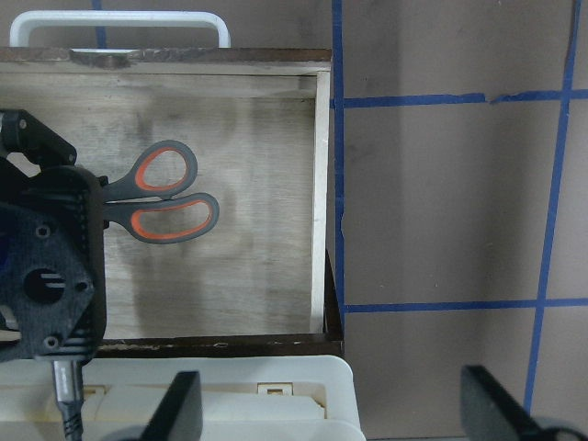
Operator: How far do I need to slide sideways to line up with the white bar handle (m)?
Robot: left by 0.215
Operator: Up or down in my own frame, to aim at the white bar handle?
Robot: up
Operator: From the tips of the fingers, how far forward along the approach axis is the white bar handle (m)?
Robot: 0.179
